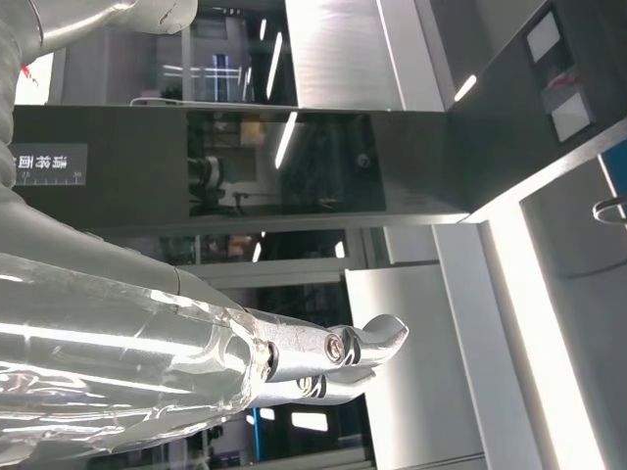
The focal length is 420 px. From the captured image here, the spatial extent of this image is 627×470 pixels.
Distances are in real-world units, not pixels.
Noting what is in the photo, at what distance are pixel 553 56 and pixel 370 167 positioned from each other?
0.720 ft

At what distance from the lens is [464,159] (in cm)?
56.3

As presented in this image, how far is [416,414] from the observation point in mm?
2787

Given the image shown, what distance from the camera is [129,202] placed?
45.8 centimetres

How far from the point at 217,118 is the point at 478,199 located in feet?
1.122

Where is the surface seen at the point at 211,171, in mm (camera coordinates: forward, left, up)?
(489, 119, 73)

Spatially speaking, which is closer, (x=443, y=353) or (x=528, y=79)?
(x=528, y=79)

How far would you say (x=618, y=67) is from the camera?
369mm

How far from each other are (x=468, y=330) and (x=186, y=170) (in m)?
2.897

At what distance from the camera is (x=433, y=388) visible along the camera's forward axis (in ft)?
9.436

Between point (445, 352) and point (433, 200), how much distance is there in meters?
2.706

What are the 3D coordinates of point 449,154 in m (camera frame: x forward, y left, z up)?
(0.567, -0.179, 0.107)

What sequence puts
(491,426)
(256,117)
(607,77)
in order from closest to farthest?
(607,77)
(256,117)
(491,426)

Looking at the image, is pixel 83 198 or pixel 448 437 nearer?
pixel 83 198

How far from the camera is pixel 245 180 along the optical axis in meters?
0.495

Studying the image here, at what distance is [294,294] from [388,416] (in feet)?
3.402

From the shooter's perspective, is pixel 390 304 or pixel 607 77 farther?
pixel 390 304

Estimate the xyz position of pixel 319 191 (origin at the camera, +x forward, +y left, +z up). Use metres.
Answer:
(0.512, -0.007, 0.052)

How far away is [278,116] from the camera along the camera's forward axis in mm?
526

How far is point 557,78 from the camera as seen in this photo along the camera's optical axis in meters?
0.421

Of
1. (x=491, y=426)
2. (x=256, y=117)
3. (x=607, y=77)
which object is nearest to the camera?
(x=607, y=77)

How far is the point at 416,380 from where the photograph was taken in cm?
287.5

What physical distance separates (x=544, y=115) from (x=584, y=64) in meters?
0.058
